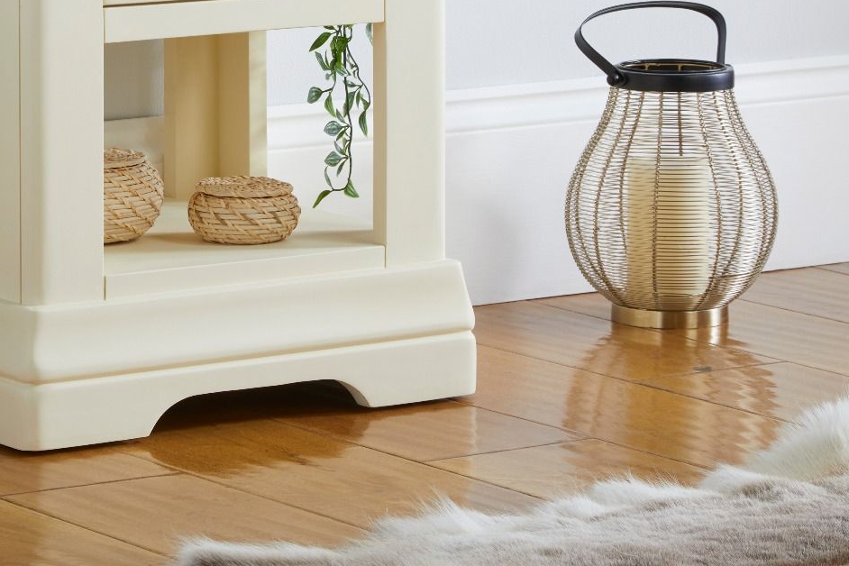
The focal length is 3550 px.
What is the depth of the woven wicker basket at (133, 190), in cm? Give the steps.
Opposite edges: (130, 148), (130, 242)
Real span ≈ 9.2 cm
Span in pixels = 242 - 148 = 94 px
Distance = focal length · real span / span in pixels = 3550 · 9.2 / 94 = 347.4 cm
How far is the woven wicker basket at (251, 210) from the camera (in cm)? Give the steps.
Opposite edges: (187, 209), (301, 209)
Real span ≈ 11.2 cm
Span in pixels = 301 - 187 = 114 px
Distance = focal length · real span / span in pixels = 3550 · 11.2 / 114 = 348.8 cm
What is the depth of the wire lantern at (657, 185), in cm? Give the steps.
Opposite edges: (672, 0), (670, 329)
Real span ≈ 36.9 cm
Span in pixels = √((672 - 670)² + (329 - 0)²) = 329 px
Distance = focal length · real span / span in pixels = 3550 · 36.9 / 329 = 398.2 cm
